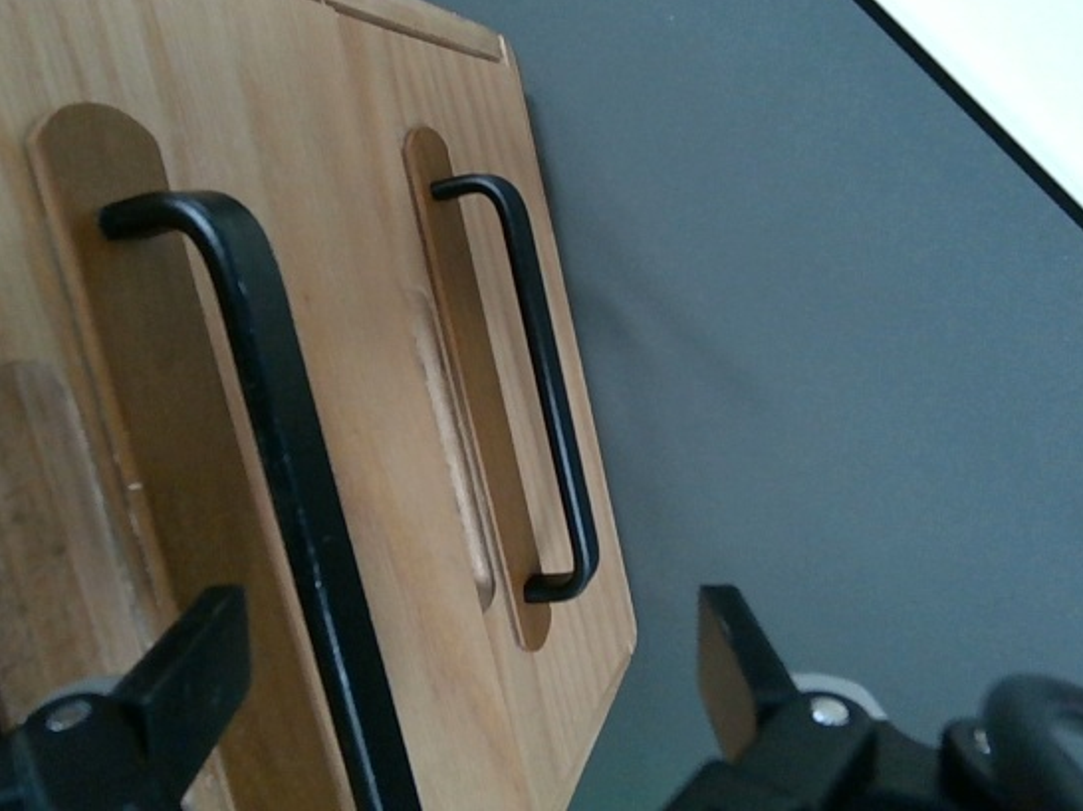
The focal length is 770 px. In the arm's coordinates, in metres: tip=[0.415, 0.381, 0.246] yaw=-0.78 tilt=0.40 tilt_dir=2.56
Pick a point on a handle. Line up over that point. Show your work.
Handle: pixel (546, 587)
Going straight down, the gripper lands at: (694, 338)
Gap right in the image ≈ -0.035 m
Gap up in the image ≈ -0.078 m
Image right, in the arm's axes = (cos(yaw), sin(yaw)) = (cos(-0.78), sin(-0.78)) = (0.711, -0.703)
Image up, in the arm's axes = (-sin(yaw), cos(yaw)) = (0.703, 0.711)
Move = gap right · image right + gap up · image up = -0.035 · (0.711, -0.703) + (-0.078) · (0.703, 0.711) = (-0.080, -0.031) m
New position = tip + move = (0.415, 0.381) + (-0.080, -0.031) = (0.335, 0.350) m
Distance to move = √((-0.080)² + (-0.031)²) = 0.086 m
Lined up before moving (within 0.02 m)? 0.086 ≥ 0.02, so no
